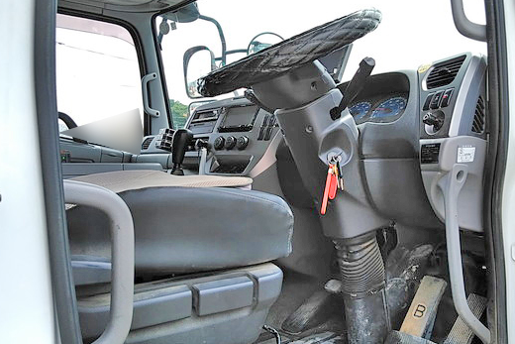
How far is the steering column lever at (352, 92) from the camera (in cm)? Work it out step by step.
Opposite edges: (372, 57), (333, 120)
Actual size ≈ 16.2 cm
Apparent size = √((372 - 333)² + (120 - 57)²) = 74 px
Focal length ≈ 490 px
Depth = focal length × actual size / apparent size = 490 × 16.2 / 74 = 107.3 cm
